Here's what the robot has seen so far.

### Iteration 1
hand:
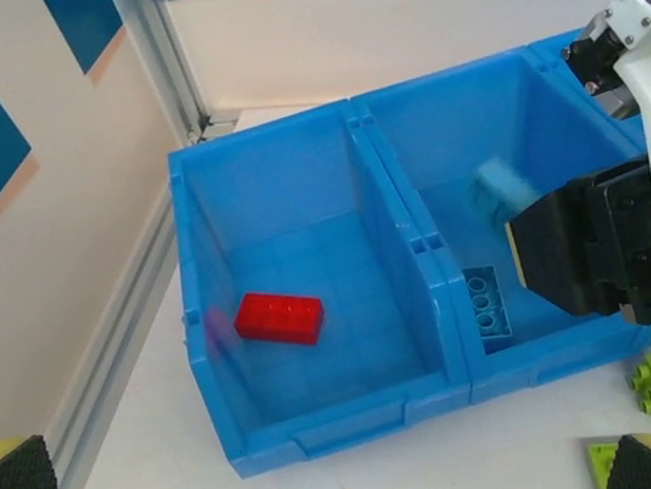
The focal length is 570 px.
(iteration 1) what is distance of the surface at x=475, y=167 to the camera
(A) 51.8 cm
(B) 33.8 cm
A
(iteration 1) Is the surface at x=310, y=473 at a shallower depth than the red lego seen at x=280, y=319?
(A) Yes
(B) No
A

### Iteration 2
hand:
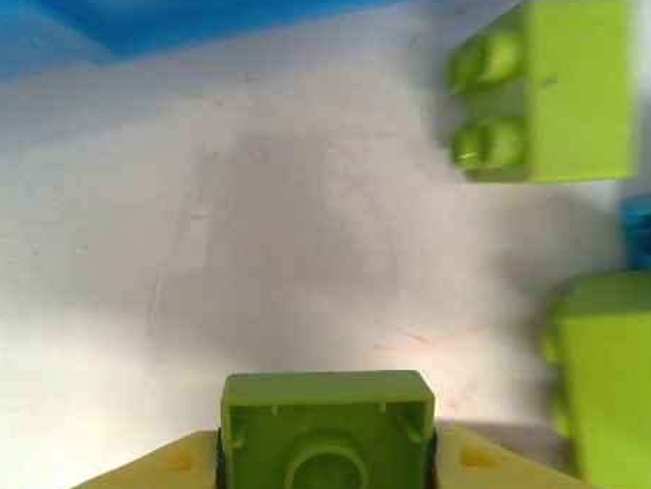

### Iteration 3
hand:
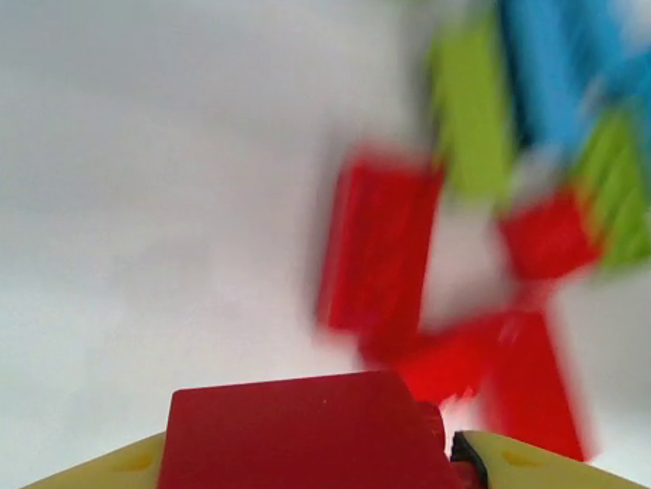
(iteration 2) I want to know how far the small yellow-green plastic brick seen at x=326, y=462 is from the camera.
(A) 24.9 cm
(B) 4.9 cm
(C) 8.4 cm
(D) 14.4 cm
C
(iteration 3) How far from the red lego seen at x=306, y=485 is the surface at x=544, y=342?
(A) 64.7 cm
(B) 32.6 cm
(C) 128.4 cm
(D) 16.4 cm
D

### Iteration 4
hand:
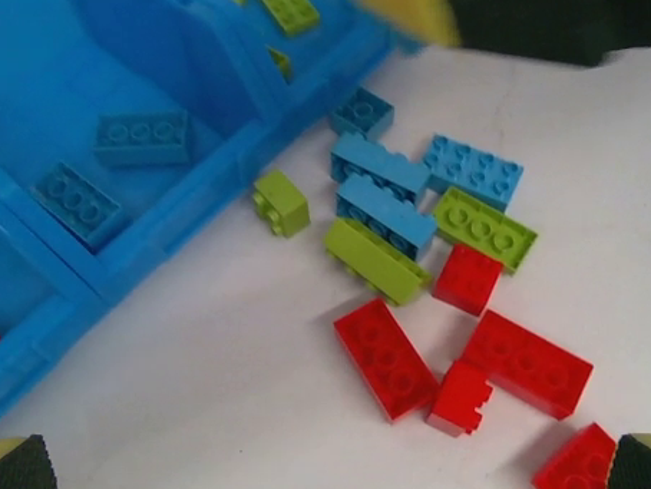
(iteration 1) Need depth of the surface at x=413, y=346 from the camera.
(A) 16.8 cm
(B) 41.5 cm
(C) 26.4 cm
B
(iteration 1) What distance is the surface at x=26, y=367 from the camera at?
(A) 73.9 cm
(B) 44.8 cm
B
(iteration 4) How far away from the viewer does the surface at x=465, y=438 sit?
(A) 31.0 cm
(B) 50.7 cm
A
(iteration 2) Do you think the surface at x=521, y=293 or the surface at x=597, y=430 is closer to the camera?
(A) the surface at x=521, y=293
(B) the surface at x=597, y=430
B
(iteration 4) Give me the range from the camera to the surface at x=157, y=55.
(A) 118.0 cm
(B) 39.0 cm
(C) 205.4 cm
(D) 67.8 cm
B
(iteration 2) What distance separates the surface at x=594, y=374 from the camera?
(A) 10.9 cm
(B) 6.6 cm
A
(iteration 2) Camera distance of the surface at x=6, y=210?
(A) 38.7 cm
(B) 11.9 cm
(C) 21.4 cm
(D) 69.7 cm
B
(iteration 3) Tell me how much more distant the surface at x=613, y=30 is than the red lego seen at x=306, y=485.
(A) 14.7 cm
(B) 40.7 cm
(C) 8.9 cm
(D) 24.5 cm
A
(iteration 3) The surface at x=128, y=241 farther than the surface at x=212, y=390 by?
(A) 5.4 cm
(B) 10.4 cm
B
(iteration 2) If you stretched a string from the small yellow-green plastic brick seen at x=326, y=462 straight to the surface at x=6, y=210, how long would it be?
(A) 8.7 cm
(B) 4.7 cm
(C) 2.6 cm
A
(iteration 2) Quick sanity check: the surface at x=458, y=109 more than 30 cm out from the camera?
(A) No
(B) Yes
A
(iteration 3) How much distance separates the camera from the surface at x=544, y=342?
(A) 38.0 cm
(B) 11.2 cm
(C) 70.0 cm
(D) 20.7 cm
D
